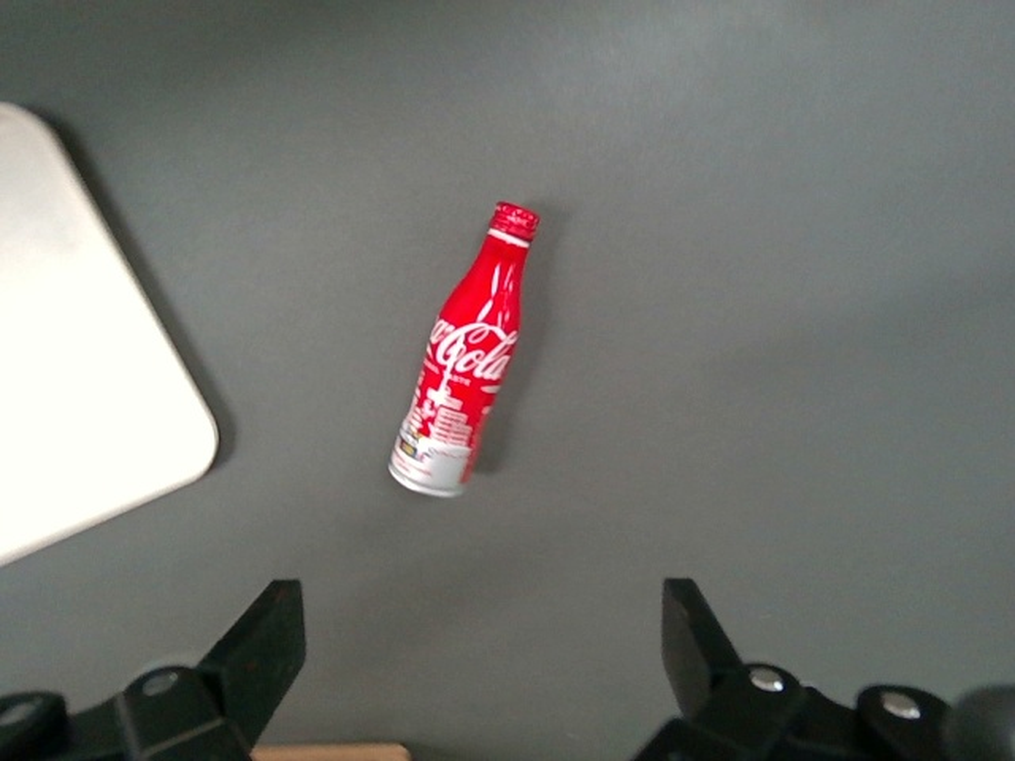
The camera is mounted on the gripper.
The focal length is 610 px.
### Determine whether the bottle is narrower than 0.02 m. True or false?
False.

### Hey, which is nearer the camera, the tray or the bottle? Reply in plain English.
Closer: the bottle

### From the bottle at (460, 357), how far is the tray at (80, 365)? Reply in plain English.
It comes to 0.276 m.

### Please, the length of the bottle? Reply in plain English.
I make the bottle about 0.186 m.

